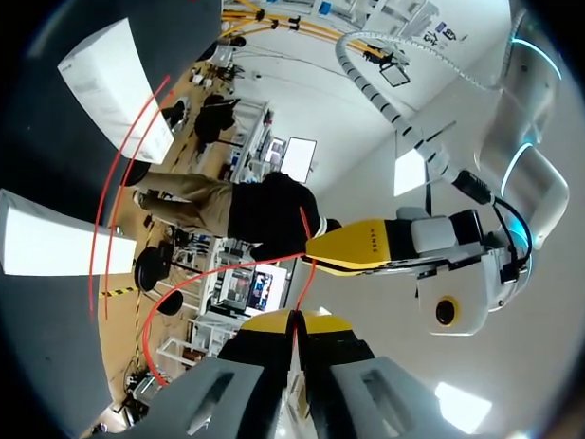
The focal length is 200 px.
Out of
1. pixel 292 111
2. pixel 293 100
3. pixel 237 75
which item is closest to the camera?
pixel 237 75

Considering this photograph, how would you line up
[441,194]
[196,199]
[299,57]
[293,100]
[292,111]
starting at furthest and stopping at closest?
1. [292,111]
2. [293,100]
3. [299,57]
4. [441,194]
5. [196,199]

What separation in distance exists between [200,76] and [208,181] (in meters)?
1.132

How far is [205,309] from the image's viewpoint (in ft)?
5.298

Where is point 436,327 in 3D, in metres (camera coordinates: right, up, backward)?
(0.128, -0.096, -0.124)

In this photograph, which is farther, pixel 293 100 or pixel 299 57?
pixel 293 100

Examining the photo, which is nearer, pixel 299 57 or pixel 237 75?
pixel 299 57

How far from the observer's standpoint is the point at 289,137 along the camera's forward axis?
3.659 m

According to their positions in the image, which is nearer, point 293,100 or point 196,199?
point 196,199

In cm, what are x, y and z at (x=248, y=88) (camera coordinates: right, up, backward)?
(-66.9, 198.5, -251.5)

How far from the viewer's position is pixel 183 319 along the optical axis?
3.100m

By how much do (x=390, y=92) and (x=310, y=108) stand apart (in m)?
1.258

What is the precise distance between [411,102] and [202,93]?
264.7cm

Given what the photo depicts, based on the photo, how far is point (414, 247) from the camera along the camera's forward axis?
0.345ft

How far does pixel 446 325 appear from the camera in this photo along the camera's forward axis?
4.44 inches

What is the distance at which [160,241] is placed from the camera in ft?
6.276

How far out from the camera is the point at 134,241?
0.276 metres

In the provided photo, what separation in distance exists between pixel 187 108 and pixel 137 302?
202.6 cm

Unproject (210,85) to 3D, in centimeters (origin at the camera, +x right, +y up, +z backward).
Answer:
(-96.0, 156.6, -181.6)

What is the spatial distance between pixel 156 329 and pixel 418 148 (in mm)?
3045

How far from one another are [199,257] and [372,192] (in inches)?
118.32

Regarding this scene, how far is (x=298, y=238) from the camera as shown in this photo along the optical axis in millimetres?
1155

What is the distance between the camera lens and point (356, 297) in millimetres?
2677
